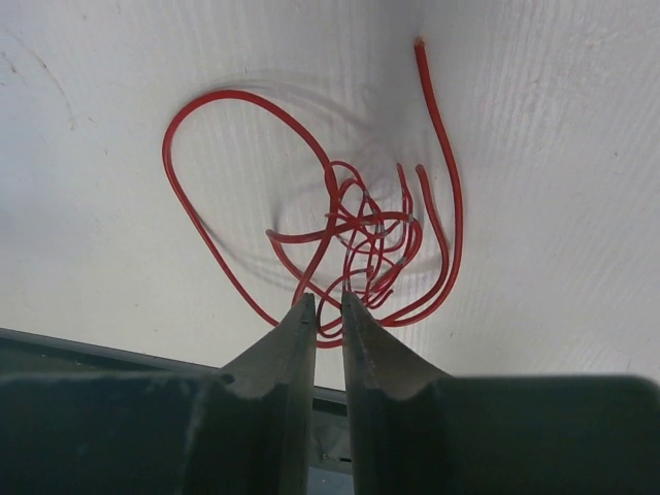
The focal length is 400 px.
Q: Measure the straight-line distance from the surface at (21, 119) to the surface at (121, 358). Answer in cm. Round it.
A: 23 cm
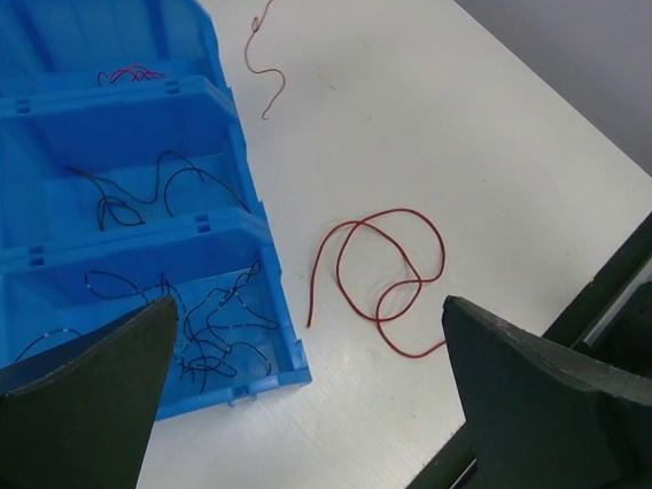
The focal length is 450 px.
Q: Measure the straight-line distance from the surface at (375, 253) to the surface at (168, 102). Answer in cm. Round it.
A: 28 cm
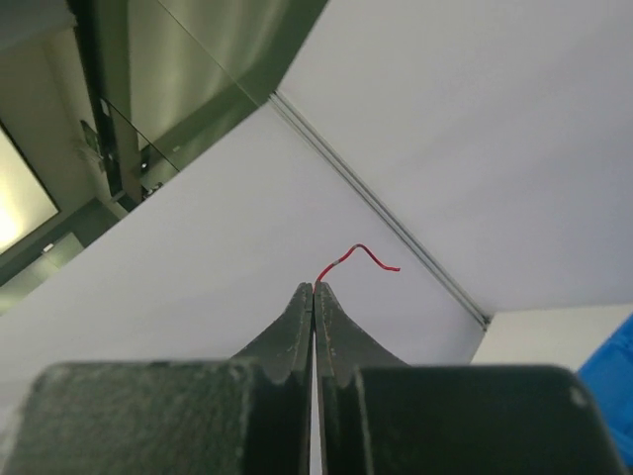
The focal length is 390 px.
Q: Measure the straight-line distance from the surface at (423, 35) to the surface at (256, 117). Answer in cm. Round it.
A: 51 cm
